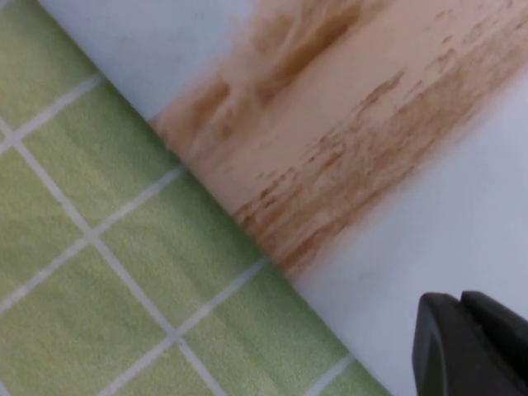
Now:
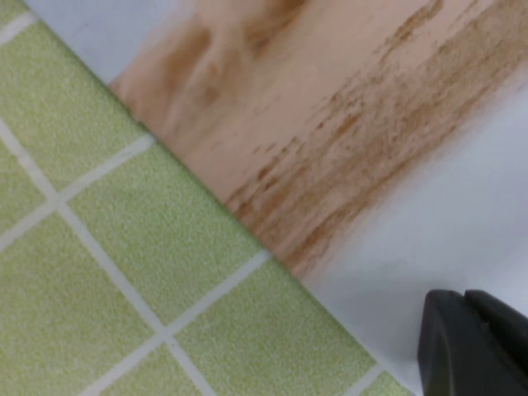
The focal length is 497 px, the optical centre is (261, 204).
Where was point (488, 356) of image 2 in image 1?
on the gripper
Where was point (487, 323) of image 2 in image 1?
on the gripper
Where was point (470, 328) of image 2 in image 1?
on the gripper
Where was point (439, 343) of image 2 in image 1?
on the gripper
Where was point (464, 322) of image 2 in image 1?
on the gripper
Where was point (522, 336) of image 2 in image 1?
on the gripper
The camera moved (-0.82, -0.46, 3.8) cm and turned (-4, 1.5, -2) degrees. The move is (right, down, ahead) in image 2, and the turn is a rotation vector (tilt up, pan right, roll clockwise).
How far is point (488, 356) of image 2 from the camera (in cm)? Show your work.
Match in image 1: it moves with the camera, so can't triangulate
Estimated depth ~ 8.2 cm
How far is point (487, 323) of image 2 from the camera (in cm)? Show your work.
Match in image 1: it moves with the camera, so can't triangulate
Estimated depth ~ 9.5 cm
